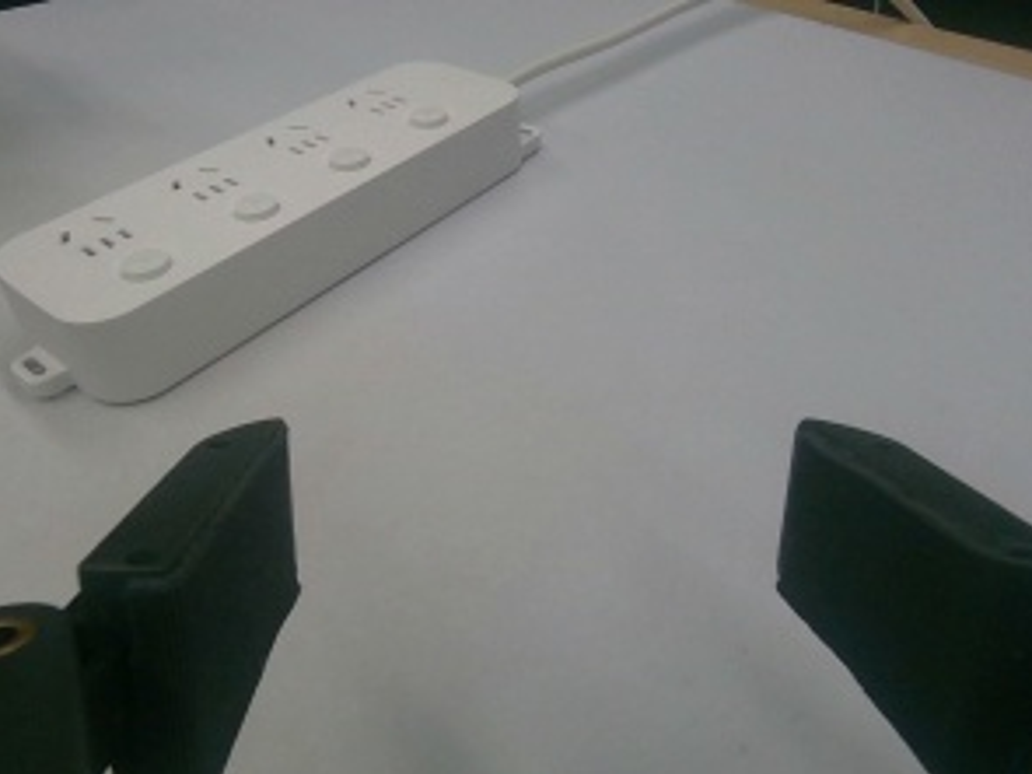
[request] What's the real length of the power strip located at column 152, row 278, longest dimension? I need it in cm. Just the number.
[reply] 19.4
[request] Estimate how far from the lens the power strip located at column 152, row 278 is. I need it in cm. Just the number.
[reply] 22.3
